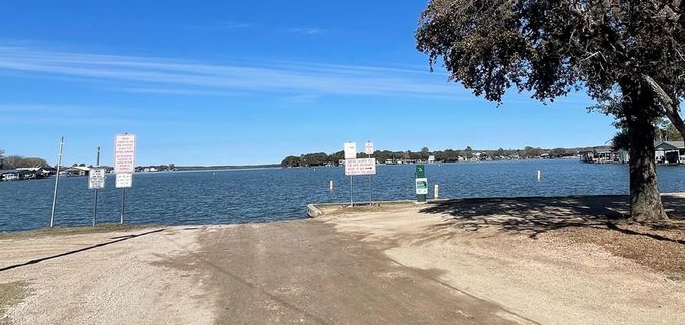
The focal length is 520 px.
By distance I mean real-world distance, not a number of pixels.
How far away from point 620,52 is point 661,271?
579 cm

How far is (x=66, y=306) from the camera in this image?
304 inches

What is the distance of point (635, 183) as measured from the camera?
13.4 metres

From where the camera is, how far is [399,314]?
6.46 meters

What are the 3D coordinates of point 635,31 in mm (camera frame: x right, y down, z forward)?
(6871, -3053, 11374)

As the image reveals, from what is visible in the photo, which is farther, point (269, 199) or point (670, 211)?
point (269, 199)

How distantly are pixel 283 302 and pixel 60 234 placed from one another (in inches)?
512

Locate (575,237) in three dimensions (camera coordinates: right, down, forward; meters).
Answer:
(5.30, 1.68, 11.50)

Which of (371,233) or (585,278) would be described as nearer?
(585,278)

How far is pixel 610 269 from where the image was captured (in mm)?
8362

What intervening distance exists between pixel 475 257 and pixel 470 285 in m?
2.26

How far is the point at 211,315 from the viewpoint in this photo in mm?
6835

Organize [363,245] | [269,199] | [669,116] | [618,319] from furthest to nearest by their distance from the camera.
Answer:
[269,199]
[363,245]
[669,116]
[618,319]

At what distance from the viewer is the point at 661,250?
9.45 meters

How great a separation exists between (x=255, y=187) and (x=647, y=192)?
5289cm

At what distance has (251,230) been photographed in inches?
646

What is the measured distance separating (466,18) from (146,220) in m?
21.2

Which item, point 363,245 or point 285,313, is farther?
point 363,245

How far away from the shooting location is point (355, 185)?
56.2 m

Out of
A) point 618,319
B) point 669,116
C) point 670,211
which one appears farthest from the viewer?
point 670,211

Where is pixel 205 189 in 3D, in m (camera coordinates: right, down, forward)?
(-15.87, 2.94, 63.60)

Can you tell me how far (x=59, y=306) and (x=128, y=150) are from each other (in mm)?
13675

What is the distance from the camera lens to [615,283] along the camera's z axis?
293 inches
